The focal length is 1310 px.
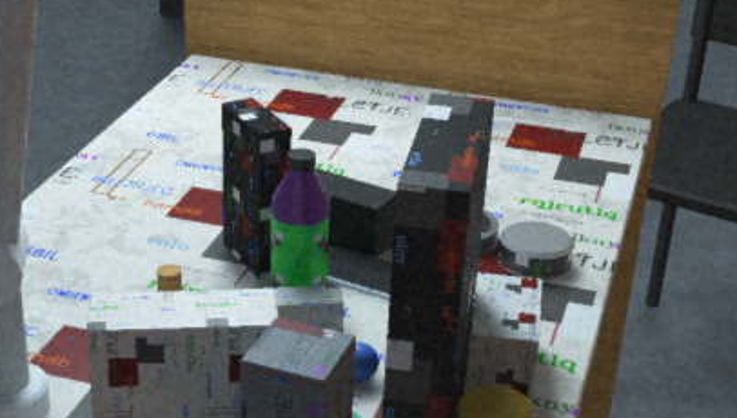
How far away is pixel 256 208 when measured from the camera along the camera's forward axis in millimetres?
1435

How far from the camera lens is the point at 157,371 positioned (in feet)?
3.41

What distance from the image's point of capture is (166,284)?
1.38 meters

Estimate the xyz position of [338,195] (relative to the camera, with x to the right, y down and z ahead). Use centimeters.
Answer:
(-3.5, -1.5, 152.0)

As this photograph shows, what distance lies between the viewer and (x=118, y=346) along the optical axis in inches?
40.33

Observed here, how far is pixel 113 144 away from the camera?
1775 millimetres

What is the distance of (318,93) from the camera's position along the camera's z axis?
1.97 metres

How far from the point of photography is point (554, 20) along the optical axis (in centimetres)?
190.4

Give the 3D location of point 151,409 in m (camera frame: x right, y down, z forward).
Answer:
(-0.177, 0.164, 1.056)

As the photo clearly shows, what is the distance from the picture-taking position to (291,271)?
139.8 cm

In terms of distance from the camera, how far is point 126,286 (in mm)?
1445
